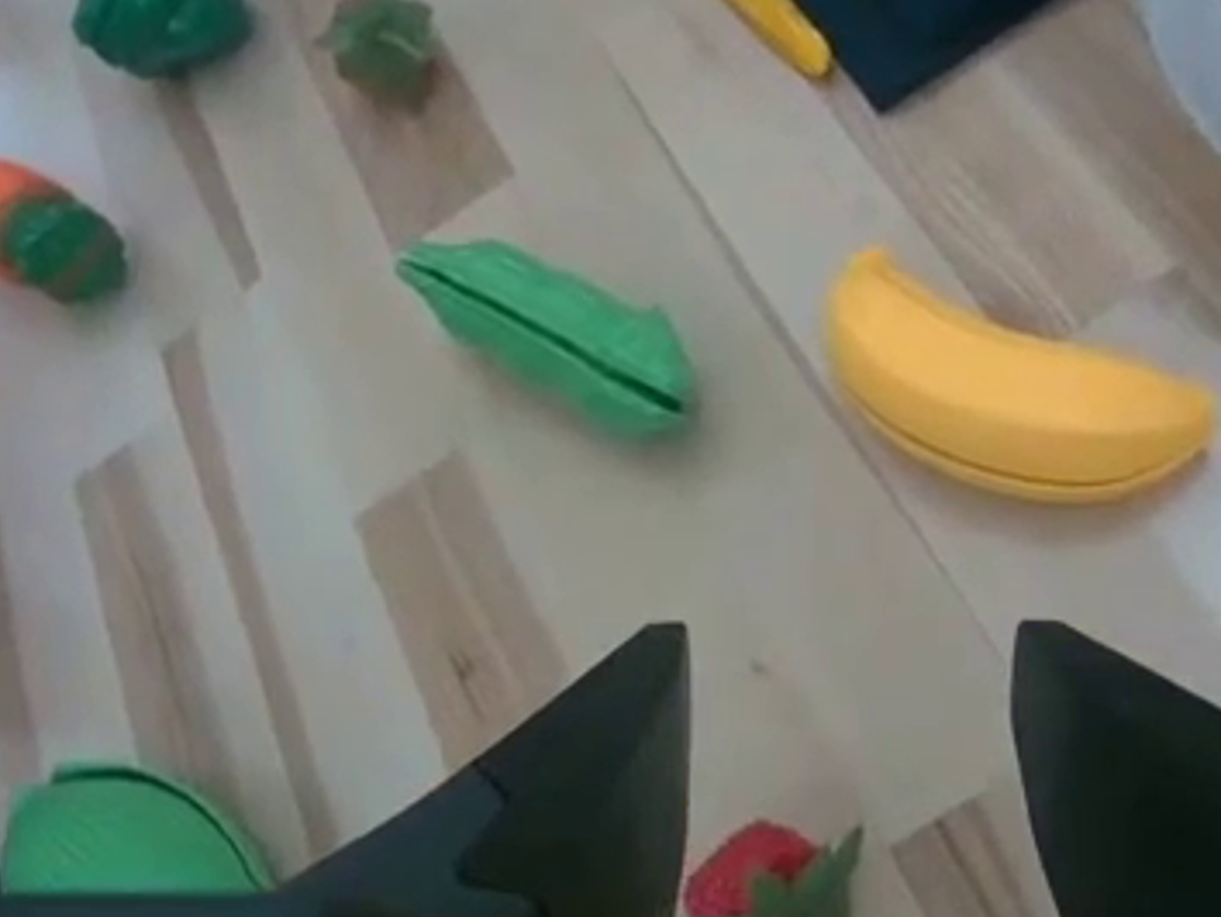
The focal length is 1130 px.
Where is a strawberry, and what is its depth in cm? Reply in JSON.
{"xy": [770, 880], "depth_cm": 22.9}
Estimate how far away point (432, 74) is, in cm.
37.4
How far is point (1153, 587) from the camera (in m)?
0.251
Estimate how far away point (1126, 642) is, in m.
0.249
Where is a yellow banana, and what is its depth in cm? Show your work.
Location: (1046, 418)
Edge pixels: (832, 327), (1172, 471)
Span in the image = √((1172 - 832)² + (471 - 327)²) = 369 px
True span ≈ 8.3 cm
Distance from the camera = focal length × true span / span in the image = 1130 × 8.3 / 369 = 25.4 cm
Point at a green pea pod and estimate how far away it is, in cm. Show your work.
Location: (581, 343)
Edge pixels: (521, 378), (579, 281)
Span in the image = √((579 - 521)² + (378 - 281)²) = 113 px
True span ≈ 3.0 cm
Distance from the camera = focal length × true span / span in the image = 1130 × 3.0 / 113 = 30.0 cm
